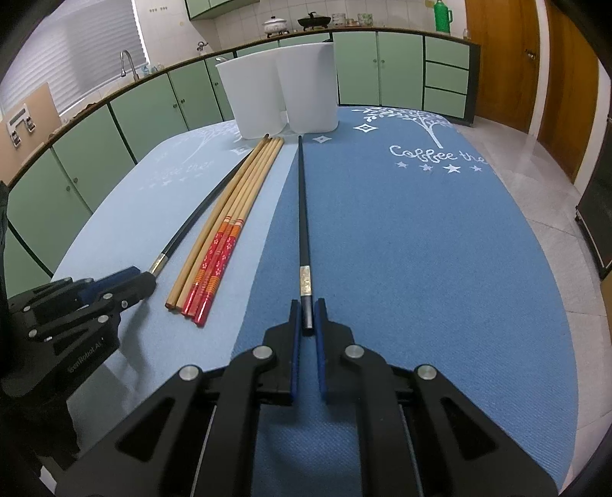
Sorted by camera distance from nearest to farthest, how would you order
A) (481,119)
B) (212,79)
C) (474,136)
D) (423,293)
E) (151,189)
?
(423,293) → (151,189) → (474,136) → (212,79) → (481,119)

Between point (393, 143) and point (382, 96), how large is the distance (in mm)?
1849

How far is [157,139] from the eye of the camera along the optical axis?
120.8cm

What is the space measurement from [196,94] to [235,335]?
1.94m

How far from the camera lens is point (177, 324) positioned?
5.18 inches

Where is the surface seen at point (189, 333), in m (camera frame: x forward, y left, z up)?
(0.127, 0.073, -0.052)

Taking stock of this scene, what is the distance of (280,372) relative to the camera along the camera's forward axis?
7.0 cm

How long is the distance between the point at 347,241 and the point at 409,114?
0.29 m

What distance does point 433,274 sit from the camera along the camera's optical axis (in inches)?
5.08

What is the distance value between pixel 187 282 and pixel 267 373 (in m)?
0.10

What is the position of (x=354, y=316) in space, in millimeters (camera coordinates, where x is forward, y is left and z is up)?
(122, -26, -36)

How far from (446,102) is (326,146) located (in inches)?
75.86

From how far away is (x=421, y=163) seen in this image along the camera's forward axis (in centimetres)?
20.8

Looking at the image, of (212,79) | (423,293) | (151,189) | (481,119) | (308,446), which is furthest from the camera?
(481,119)

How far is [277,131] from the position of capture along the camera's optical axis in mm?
295

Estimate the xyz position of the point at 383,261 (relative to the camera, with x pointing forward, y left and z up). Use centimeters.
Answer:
(14.2, -4.8, -0.7)

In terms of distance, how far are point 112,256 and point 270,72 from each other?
279 mm

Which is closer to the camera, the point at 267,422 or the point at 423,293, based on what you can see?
the point at 267,422

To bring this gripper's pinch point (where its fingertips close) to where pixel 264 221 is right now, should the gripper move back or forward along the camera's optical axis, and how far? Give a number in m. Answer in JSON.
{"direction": "forward", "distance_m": 0.053}

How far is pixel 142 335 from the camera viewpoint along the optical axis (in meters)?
0.13

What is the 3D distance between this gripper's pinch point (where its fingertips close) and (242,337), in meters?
0.04

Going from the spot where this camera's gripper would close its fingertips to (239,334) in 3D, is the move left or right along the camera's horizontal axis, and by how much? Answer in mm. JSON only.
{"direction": "left", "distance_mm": 39}

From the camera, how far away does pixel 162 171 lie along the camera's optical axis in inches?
11.63

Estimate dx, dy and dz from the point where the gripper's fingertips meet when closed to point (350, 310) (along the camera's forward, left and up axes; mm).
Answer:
(-5, -23, 3)

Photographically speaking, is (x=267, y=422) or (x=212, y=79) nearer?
(x=267, y=422)

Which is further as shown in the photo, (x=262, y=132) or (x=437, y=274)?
(x=262, y=132)

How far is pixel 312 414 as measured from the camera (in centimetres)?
9.0
